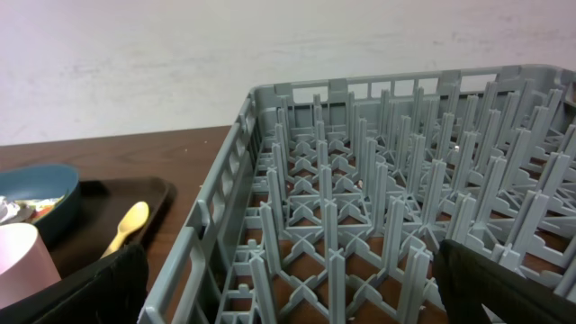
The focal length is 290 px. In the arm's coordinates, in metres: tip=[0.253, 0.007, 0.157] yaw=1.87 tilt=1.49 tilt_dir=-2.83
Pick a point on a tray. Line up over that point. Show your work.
Tray: pixel (111, 196)
Spot straight below the gripper: below the picture
Gap right in the picture ≈ -0.285 m
Gap up in the picture ≈ 0.285 m
Picture right, in the arm's axes = (cos(yaw), sin(yaw)) = (cos(1.87), sin(1.87)) = (-0.295, 0.956)
Picture up, in the arm's axes = (-sin(yaw), cos(yaw)) = (-0.956, -0.295)
Move = gap right × picture right + gap up × picture up = -0.285 × (-0.295, 0.956) + 0.285 × (-0.956, -0.295) = (-0.188, -0.357) m
Target = tip + move = (0.253, 0.007) + (-0.188, -0.357) = (0.065, -0.350) m
Length of the move = √((-0.188)² + (-0.357)²) = 0.403 m
Lined up before the move (within 0.02 m)? 0.403 ≥ 0.02, so no
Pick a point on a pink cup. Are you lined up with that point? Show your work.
Pink cup: pixel (29, 273)
Spot straight below the gripper: below the picture
Gap right in the picture ≈ -0.219 m
Gap up in the picture ≈ 0.091 m
Picture right, in the arm's axes = (cos(yaw), sin(yaw)) = (cos(1.87), sin(1.87)) = (-0.295, 0.956)
Picture up, in the arm's axes = (-sin(yaw), cos(yaw)) = (-0.956, -0.295)
Move = gap right × picture right + gap up × picture up = -0.219 × (-0.295, 0.956) + 0.091 × (-0.956, -0.295) = (-0.022, -0.236) m
Target = tip + move = (0.253, 0.007) + (-0.022, -0.236) = (0.231, -0.229) m
Length of the move = √((-0.022)² + (-0.236)²) = 0.237 m
Lined up (within 0.02 m)? 0.237 ≥ 0.02, so no
